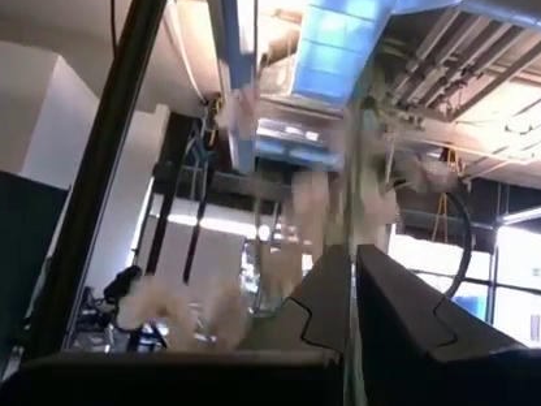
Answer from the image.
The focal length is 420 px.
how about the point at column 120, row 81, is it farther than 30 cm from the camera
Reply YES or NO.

YES

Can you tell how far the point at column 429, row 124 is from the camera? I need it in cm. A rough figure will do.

It's roughly 366 cm from the lens.

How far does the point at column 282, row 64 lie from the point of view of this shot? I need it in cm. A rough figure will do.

I'd say 324 cm.

